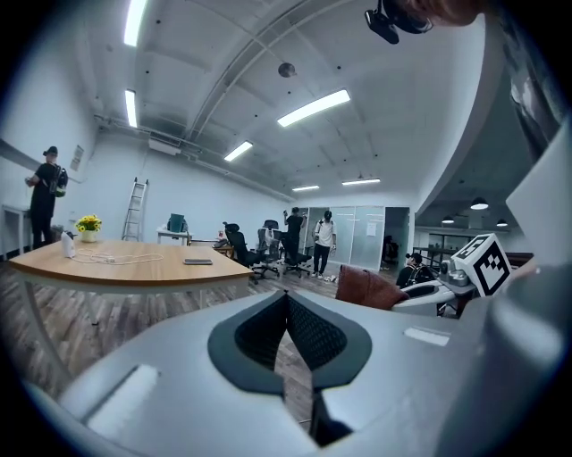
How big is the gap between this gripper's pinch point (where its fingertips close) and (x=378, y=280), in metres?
0.14

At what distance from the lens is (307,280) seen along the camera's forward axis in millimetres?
2812

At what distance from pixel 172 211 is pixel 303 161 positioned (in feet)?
15.55

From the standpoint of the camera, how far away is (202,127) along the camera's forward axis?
2675mm

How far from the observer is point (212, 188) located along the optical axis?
4.19 metres

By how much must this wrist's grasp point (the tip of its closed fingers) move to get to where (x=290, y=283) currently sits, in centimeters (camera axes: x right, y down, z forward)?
(11.6, 107.8, 243.4)

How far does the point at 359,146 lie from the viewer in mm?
3364

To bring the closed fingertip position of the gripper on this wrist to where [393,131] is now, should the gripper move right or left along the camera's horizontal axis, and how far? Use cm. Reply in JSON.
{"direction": "right", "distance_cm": 270.2}

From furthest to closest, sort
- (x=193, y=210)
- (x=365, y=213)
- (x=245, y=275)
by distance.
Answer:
(x=365, y=213) > (x=193, y=210) > (x=245, y=275)

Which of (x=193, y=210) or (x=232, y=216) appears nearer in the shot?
(x=193, y=210)

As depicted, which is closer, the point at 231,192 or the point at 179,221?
the point at 179,221

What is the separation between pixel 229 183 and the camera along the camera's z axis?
4.65 meters

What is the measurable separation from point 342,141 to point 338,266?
4.06 m

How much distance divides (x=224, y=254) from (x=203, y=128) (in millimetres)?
3608

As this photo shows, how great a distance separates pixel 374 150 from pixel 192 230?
6.11 m

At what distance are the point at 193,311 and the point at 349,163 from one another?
18.215 ft

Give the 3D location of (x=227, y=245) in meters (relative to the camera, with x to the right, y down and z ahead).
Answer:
(-0.938, 0.306, 2.103)

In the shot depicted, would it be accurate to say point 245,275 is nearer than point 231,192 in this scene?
Yes

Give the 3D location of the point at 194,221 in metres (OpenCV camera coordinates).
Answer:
(-2.837, -0.146, 3.784)

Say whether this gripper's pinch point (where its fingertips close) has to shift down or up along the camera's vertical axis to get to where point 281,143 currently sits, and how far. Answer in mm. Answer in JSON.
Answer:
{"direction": "up", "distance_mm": 2644}

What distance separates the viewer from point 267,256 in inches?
107.11

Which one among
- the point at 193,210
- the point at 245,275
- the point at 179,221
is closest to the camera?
the point at 245,275

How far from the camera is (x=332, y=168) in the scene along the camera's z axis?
193.11 inches

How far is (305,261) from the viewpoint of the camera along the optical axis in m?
3.15

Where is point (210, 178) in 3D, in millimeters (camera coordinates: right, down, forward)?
(-2529, -1626, 4128)

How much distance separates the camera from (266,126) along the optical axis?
3070 mm

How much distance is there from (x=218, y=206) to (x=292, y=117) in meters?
3.70
